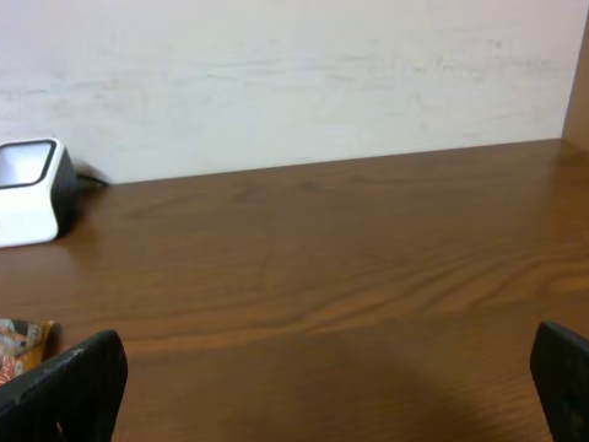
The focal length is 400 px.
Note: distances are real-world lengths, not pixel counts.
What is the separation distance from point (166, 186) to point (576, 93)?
65.3 cm

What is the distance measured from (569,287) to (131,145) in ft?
1.837

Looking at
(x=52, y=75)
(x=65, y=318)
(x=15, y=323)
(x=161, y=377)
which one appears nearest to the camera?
(x=161, y=377)

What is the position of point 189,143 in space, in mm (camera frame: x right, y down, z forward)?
(-150, -113, 586)

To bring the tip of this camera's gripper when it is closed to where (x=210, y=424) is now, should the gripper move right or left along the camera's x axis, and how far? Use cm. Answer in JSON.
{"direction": "left", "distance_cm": 6.1}

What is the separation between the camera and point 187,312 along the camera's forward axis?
35.5cm

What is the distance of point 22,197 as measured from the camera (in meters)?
0.448

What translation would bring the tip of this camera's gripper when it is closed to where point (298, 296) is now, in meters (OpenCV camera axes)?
(-0.002, 0.034, 0.266)

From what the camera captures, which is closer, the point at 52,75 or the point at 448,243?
the point at 448,243

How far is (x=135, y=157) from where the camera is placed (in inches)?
23.15

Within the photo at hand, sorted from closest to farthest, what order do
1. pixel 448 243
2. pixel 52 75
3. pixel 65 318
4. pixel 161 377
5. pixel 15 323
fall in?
1. pixel 161 377
2. pixel 15 323
3. pixel 65 318
4. pixel 448 243
5. pixel 52 75

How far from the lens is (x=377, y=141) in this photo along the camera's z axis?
61.8 centimetres

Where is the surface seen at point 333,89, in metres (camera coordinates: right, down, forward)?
(0.057, -0.190, 0.570)

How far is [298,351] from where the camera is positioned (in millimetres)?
307

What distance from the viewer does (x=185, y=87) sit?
54.8 cm

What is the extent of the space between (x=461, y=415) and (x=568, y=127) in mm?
585

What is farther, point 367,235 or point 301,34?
point 301,34

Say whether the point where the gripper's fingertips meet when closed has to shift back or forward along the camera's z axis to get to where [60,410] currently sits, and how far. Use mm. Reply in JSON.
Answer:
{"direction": "back", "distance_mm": 19}

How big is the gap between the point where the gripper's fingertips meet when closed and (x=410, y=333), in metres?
0.241

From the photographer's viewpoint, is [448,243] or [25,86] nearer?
[448,243]

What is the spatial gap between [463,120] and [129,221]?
20.12 inches

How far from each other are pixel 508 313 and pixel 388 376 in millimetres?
125

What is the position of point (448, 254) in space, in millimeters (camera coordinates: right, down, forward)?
(158, 35, 399)

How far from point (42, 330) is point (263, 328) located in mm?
176

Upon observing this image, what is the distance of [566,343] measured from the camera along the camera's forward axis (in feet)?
0.258

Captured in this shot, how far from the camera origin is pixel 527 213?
1.497 feet

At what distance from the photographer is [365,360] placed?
0.294 m
